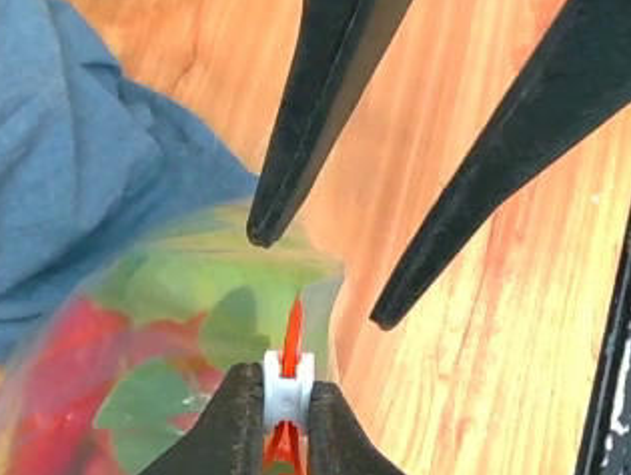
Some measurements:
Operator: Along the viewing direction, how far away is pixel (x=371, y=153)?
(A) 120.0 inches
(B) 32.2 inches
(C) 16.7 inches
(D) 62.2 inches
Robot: (C) 16.7 inches
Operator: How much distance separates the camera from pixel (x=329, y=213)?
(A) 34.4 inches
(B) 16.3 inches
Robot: (B) 16.3 inches
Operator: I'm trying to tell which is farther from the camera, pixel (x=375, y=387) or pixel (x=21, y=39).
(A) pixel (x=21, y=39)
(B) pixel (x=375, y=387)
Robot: (B) pixel (x=375, y=387)
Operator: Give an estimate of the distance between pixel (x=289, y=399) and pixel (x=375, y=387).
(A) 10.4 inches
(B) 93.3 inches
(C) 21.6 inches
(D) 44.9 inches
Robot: (A) 10.4 inches
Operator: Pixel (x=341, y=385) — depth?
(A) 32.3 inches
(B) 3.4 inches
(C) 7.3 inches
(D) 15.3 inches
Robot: (D) 15.3 inches
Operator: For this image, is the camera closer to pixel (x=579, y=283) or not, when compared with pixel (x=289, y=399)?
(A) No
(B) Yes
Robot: (A) No
